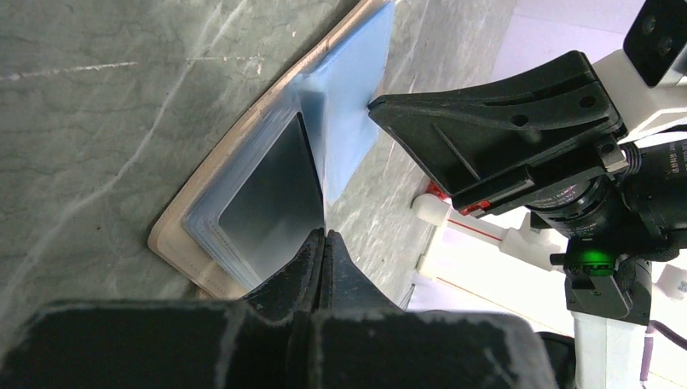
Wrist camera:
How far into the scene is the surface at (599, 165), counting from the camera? 19.6 cm.
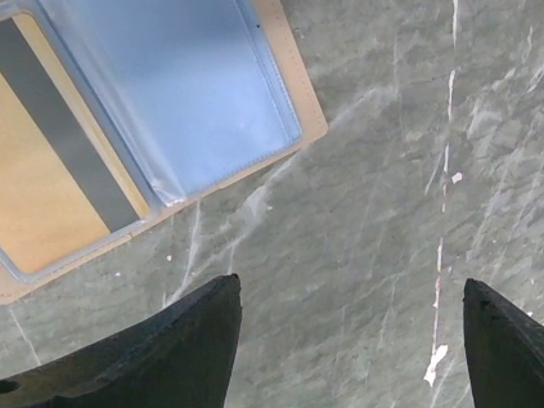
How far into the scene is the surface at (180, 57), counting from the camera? 23.3 cm.
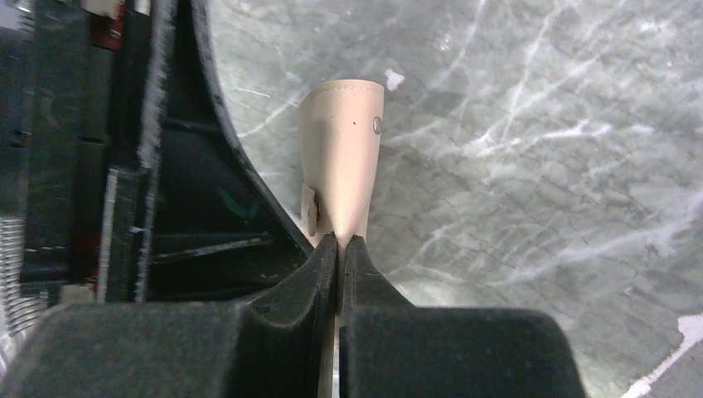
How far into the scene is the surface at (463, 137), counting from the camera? 18.6 cm.
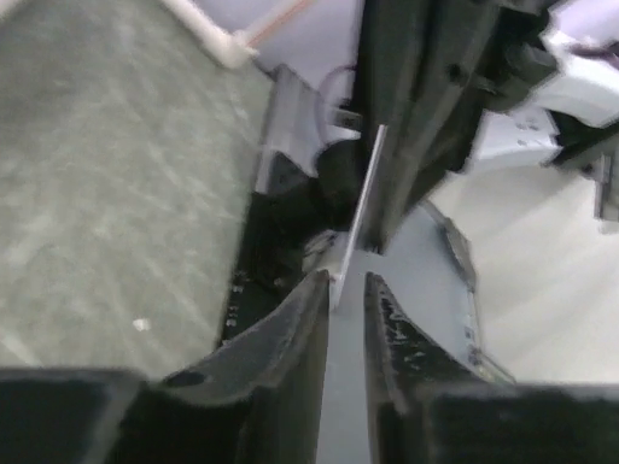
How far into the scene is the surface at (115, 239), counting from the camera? 44.4 cm.
